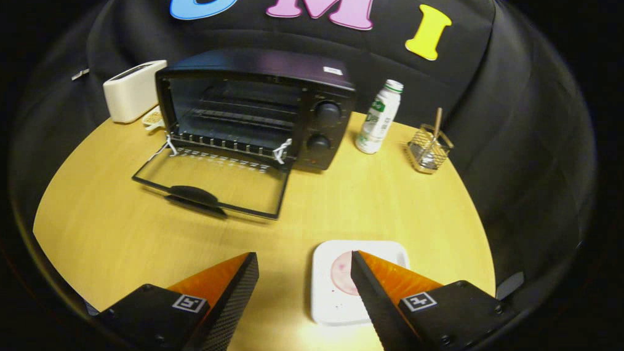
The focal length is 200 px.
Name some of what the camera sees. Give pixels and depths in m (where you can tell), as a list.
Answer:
- green label [378, 106]: 0.392 m
- white toaster [133, 90]
- stick [437, 123]: 0.444 m
- black toaster oven [259, 107]
- white square plate [339, 297]: 0.222 m

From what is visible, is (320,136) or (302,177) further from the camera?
(302,177)

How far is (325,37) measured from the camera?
510mm

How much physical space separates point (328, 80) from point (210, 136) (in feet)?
0.762

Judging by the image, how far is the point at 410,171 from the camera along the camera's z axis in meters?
0.455

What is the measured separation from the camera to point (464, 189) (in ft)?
1.483

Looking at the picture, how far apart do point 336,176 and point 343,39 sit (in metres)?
0.537

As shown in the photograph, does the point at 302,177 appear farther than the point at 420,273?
Yes

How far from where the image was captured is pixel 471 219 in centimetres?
37.2

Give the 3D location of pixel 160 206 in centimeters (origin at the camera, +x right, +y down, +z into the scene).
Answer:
(-24.9, 6.0, 26.3)

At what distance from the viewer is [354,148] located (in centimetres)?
47.6

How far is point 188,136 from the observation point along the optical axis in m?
0.320

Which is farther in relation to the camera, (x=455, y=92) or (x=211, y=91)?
(x=455, y=92)

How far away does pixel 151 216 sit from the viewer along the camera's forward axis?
0.808 ft

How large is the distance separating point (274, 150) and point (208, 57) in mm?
242

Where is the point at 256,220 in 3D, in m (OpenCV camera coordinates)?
(-0.084, 0.078, 0.291)

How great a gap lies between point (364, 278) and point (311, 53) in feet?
2.300

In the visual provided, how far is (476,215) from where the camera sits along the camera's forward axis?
38.5cm
